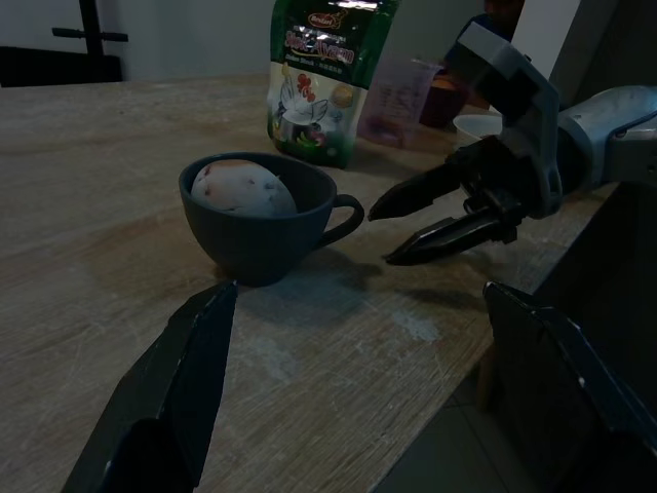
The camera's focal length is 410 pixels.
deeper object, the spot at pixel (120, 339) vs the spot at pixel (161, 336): the spot at pixel (120, 339)
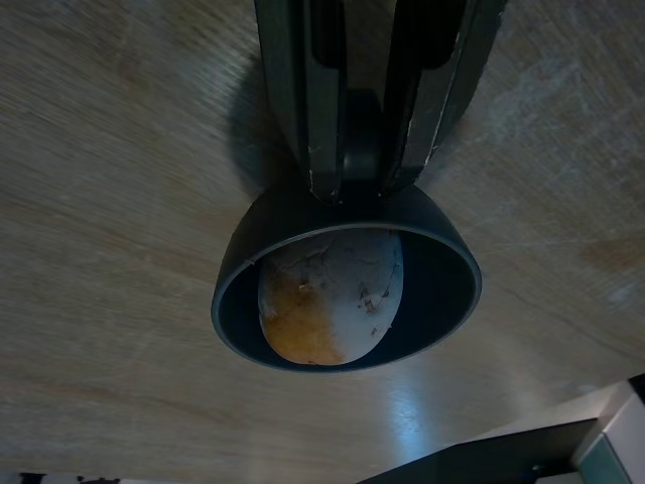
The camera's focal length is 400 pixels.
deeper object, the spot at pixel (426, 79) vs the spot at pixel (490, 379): the spot at pixel (490, 379)
